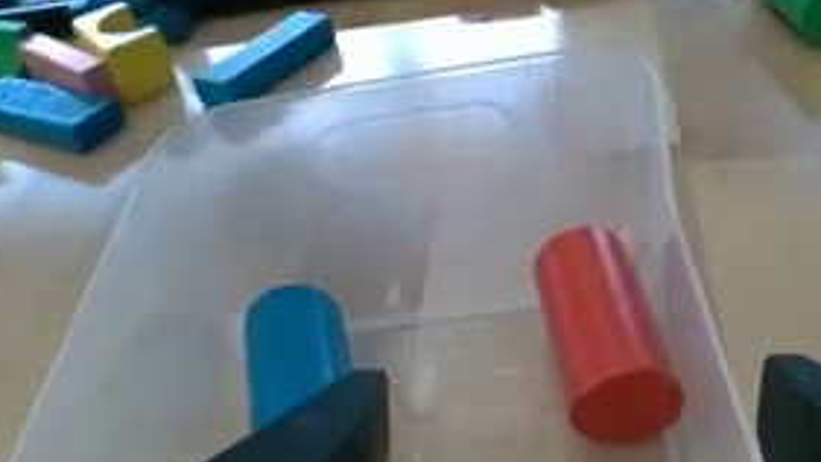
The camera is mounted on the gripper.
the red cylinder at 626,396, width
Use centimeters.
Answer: Around 2.8cm.
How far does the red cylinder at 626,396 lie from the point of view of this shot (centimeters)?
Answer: Around 23.7cm.
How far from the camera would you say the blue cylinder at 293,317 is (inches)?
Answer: Around 10.6in.
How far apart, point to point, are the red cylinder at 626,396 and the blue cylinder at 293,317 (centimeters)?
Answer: Around 9.6cm.
